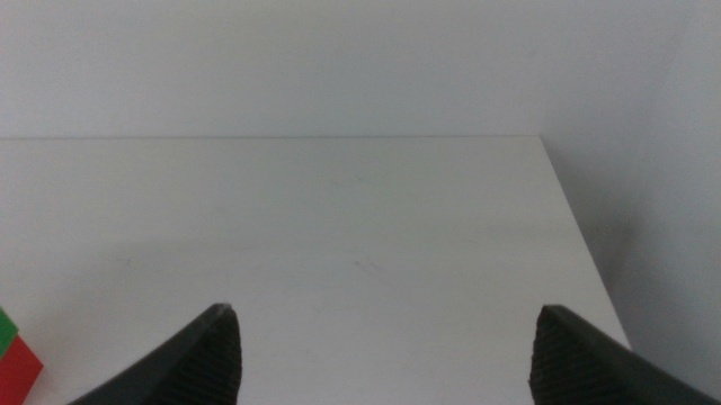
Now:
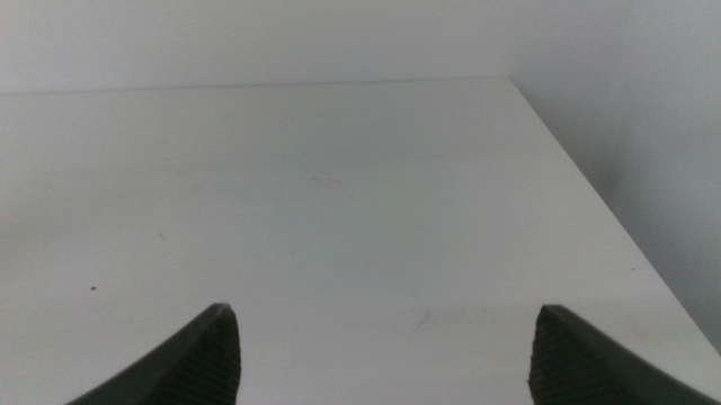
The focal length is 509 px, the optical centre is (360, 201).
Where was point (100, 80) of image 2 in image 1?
[162, 131]
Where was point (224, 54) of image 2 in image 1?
[275, 114]
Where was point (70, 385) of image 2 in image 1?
out of view
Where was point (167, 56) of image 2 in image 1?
[223, 114]
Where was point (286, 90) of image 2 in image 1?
[331, 149]
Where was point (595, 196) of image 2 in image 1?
[610, 303]
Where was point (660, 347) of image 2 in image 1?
out of view
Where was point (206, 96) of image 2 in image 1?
[258, 154]
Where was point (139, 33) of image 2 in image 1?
[198, 94]
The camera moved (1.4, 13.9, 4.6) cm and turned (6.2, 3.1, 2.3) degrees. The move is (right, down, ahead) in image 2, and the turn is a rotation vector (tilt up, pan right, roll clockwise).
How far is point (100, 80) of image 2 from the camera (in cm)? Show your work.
Same point in image 1: (162, 131)
Lens distortion: small
Corrected for the turn = (162, 131) rotated by (-6.2, -3.1, -2.3) degrees = (130, 194)
Shift in y = 194 − 80 = 114 px
Pixels from centre = 194 − 201 = -7 px
Depth = (focal length × move down − pixels from centre × move ahead) ÷ shift = (509 × 13.9 − (-7) × 4.6) ÷ 114 = (7075.1 − (-32.2)) ÷ 114 = 7107.3 ÷ 114 = 62.3 cm
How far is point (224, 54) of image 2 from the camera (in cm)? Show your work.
Same point in image 1: (275, 114)
Lens distortion: small
Corrected for the turn = (275, 114) rotated by (-6.2, -3.1, -2.3) degrees = (245, 173)
Shift in y = 173 − 54 = 119 px
Pixels from centre = 173 − 201 = -28 px
Depth = (focal length × move down − pixels from centre × move ahead) ÷ shift = (509 × 13.9 − (-28) × 4.6) ÷ 119 = (7075.1 − (-128.8)) ÷ 119 = 7203.9 ÷ 119 = 60.5 cm
